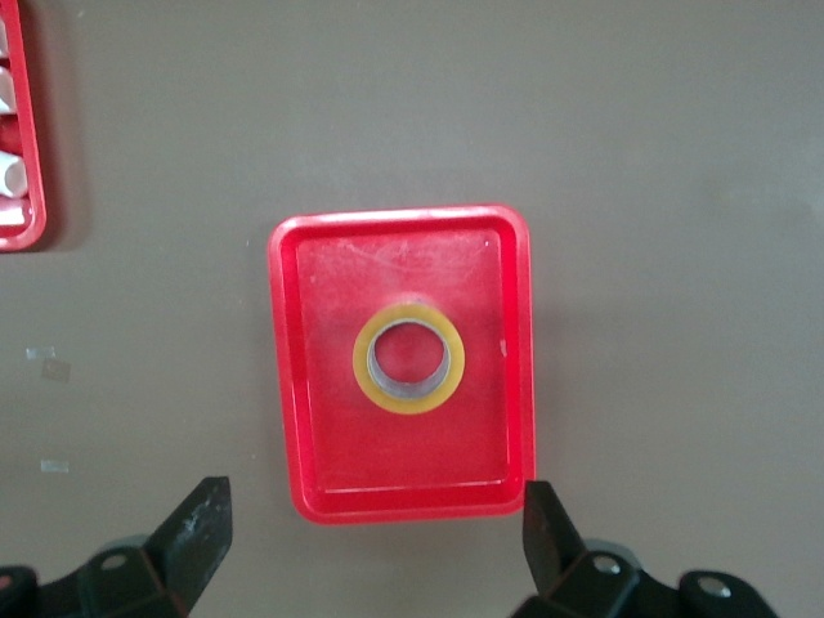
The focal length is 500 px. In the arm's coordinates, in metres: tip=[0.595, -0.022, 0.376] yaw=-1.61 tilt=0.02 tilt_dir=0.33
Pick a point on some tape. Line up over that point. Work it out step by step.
Tape: pixel (402, 398)
Where the gripper would land: (404, 331)
Gap right in the image ≈ -0.002 m
Gap up in the image ≈ -0.062 m
Image right, in the arm's axes = (cos(yaw), sin(yaw)) = (cos(-1.61), sin(-1.61)) = (-0.039, -0.999)
Image up, in the arm's axes = (-sin(yaw), cos(yaw)) = (0.999, -0.039)
Move = gap right × image right + gap up × image up = -0.002 × (-0.039, -0.999) + (-0.062) × (0.999, -0.039) = (-0.062, 0.004) m
Target = tip + move = (0.595, -0.022) + (-0.062, 0.004) = (0.533, -0.018) m
Length of the move = √((-0.062)² + 0.004²) = 0.062 m
Lined up to begin with (within 0.02 m)? 0.062 ≥ 0.02, so no
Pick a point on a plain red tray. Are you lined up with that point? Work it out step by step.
Plain red tray: pixel (367, 462)
Where the gripper would land: (404, 331)
Gap right in the image ≈ -0.044 m
Gap up in the image ≈ -0.149 m
Image right, in the arm's axes = (cos(yaw), sin(yaw)) = (cos(-1.61), sin(-1.61)) = (-0.039, -0.999)
Image up, in the arm's axes = (-sin(yaw), cos(yaw)) = (0.999, -0.039)
Move = gap right × image right + gap up × image up = -0.044 × (-0.039, -0.999) + (-0.149) × (0.999, -0.039) = (-0.147, 0.050) m
Target = tip + move = (0.595, -0.022) + (-0.147, 0.050) = (0.448, 0.028) m
Length of the move = √((-0.147)² + 0.050²) = 0.155 m
Lined up (within 0.02 m)? 0.155 ≥ 0.02, so no
